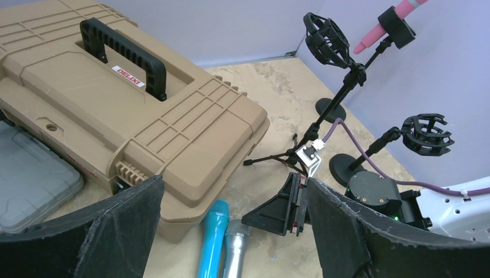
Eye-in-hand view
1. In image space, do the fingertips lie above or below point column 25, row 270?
above
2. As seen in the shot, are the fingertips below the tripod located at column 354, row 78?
yes
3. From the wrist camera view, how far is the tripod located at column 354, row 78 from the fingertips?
349 mm
